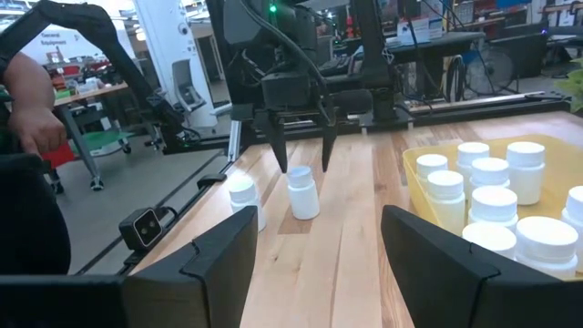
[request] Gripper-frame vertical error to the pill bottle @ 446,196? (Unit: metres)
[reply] down by 0.084
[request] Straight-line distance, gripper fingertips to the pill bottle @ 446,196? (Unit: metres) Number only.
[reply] 0.253
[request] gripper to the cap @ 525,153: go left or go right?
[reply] right
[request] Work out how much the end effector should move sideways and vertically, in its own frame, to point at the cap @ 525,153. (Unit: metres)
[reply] right by 0.257, down by 0.050
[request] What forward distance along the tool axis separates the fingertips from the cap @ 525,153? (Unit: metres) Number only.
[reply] 0.227
